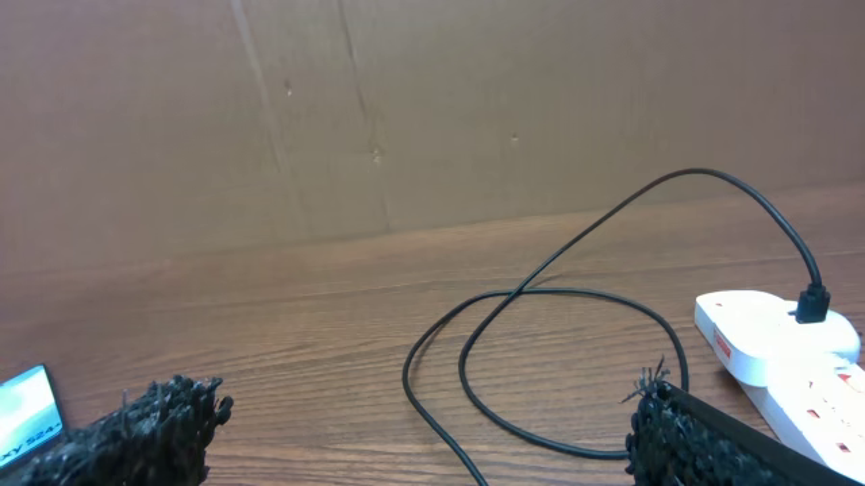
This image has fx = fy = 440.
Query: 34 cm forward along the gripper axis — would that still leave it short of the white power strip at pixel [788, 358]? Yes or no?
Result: No
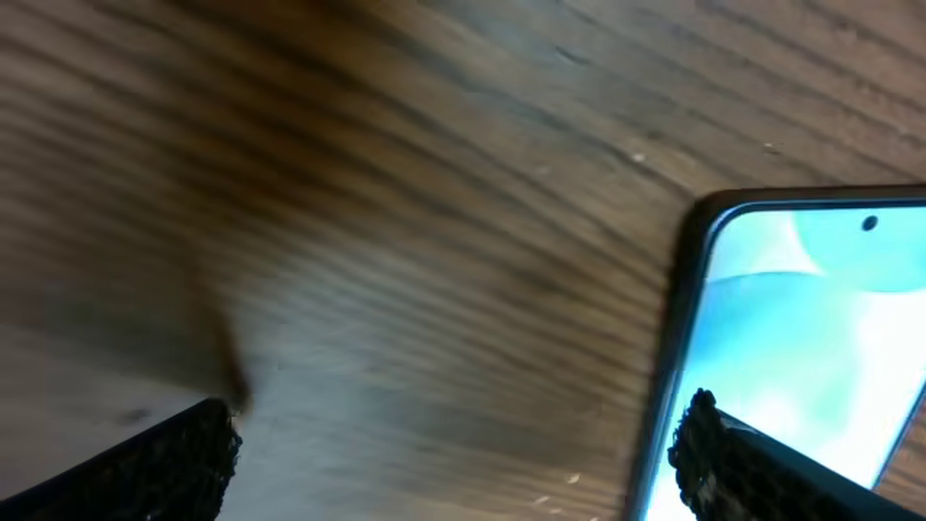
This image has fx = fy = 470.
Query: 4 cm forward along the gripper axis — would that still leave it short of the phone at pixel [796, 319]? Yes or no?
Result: No
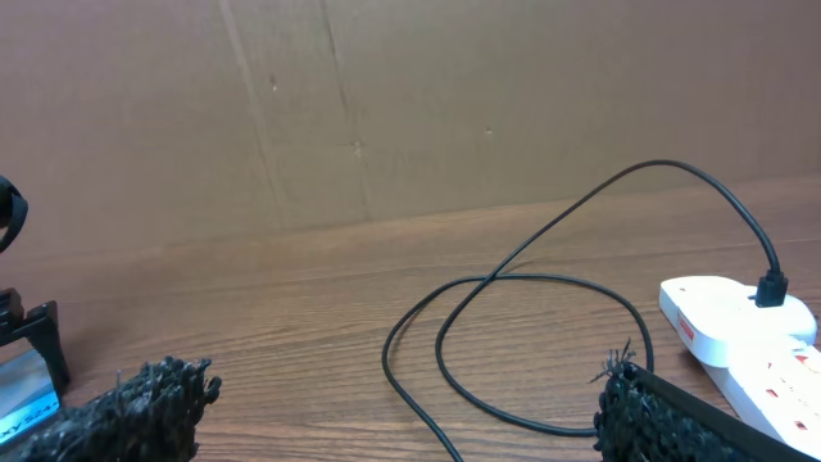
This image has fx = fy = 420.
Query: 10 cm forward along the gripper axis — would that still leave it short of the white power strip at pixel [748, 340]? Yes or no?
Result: Yes
